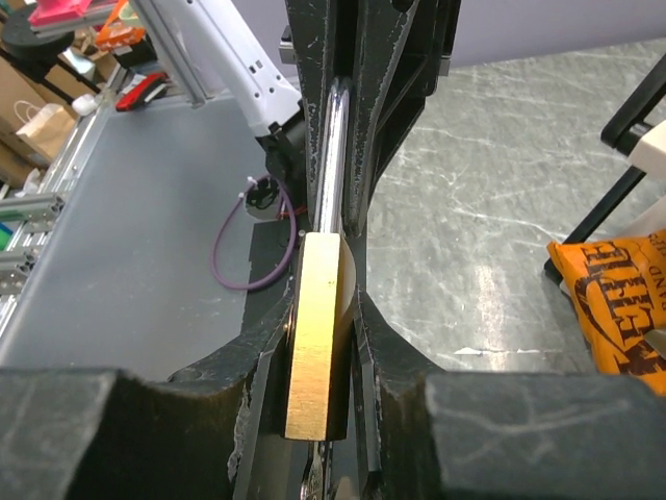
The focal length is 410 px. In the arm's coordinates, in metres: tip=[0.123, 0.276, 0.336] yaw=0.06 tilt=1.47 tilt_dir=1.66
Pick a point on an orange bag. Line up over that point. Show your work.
Orange bag: pixel (616, 276)
Going straight down, the gripper lands at: (405, 441)
Gap right in the image ≈ 0.220 m
Gap up in the image ≈ 0.132 m
Image right, in the arm's axes = (cos(yaw), sin(yaw)) = (cos(0.06), sin(0.06)) = (0.998, 0.060)
Image up, in the arm's axes = (-sin(yaw), cos(yaw)) = (-0.060, 0.998)
Move = gap right × image right + gap up × image up = 0.220 × (0.998, 0.060) + 0.132 × (-0.060, 0.998) = (0.212, 0.145) m
Goal = tip + move = (0.123, 0.276) + (0.212, 0.145) = (0.335, 0.421) m
Length of the move = √(0.212² + 0.145²) = 0.257 m
Lined up before the move (within 0.02 m)? 0.257 ≥ 0.02, so no
